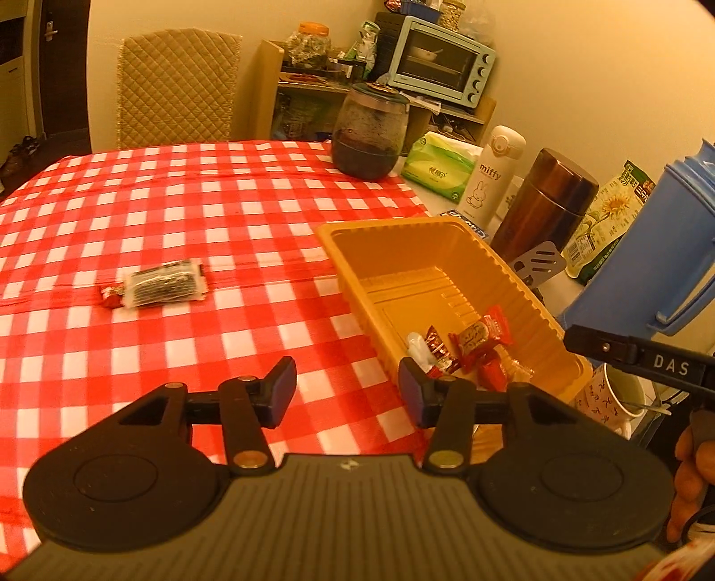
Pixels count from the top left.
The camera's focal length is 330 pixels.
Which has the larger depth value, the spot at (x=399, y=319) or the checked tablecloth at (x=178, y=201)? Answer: The checked tablecloth at (x=178, y=201).
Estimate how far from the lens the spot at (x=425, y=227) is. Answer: Approx. 39.1 cm.
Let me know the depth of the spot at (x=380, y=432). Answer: Approx. 25.5 cm.
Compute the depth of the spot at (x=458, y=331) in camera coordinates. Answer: Approx. 36.1 cm.
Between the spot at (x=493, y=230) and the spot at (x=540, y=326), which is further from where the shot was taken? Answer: The spot at (x=493, y=230).
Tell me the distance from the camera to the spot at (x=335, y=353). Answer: Approx. 30.4 cm.
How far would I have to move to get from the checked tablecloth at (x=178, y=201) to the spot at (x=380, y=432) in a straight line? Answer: Approx. 38.1 cm.
